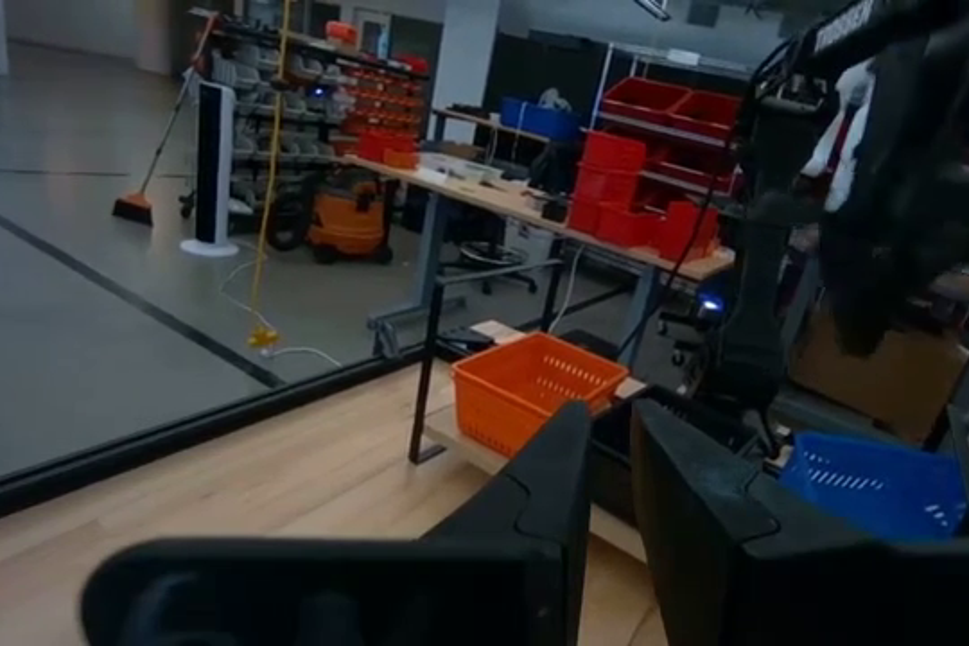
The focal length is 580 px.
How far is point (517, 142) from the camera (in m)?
4.59
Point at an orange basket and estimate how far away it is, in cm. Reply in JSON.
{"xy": [533, 374], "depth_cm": 62.1}
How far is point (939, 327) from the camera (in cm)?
231.6
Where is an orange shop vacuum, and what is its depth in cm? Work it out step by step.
Pixel: (331, 214)
Opposite edges: (273, 216), (388, 216)
Size in pixels = 388 - 273 = 115 px
True size ≈ 68.8 cm
Depth = focal length * true size / size in pixels = 580 * 68.8 / 115 = 347.0 cm
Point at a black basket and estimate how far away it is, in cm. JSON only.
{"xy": [609, 460], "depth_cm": 44.8}
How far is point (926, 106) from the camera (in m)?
0.34
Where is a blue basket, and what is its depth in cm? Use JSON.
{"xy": [885, 485], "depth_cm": 50.7}
